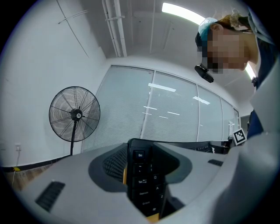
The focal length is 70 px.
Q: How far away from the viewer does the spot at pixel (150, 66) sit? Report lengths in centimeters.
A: 127.5 cm.
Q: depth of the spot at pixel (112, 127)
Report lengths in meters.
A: 1.017 m.
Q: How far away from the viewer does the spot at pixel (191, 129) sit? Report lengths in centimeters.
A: 102.4 cm.
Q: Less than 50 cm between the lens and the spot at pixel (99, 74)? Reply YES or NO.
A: NO.
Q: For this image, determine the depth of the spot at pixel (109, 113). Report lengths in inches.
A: 41.7 in.
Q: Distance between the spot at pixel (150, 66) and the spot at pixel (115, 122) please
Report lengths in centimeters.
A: 136.4 cm.
